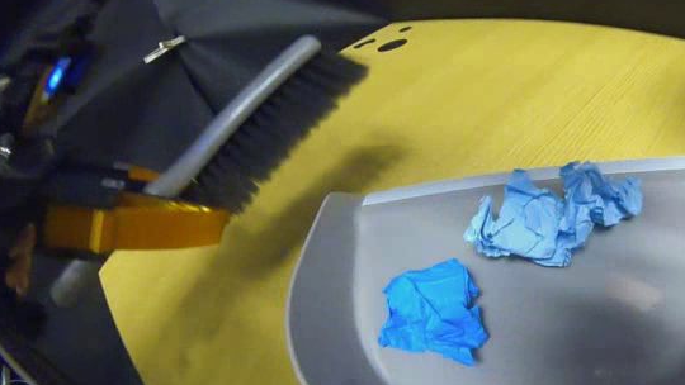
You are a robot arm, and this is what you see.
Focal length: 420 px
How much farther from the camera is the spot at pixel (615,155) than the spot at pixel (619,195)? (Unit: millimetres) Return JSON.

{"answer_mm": 107}

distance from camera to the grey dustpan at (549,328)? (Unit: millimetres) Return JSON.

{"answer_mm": 139}

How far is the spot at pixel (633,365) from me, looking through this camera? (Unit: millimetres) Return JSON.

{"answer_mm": 110}

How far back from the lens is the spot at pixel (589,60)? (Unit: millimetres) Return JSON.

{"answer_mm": 385}

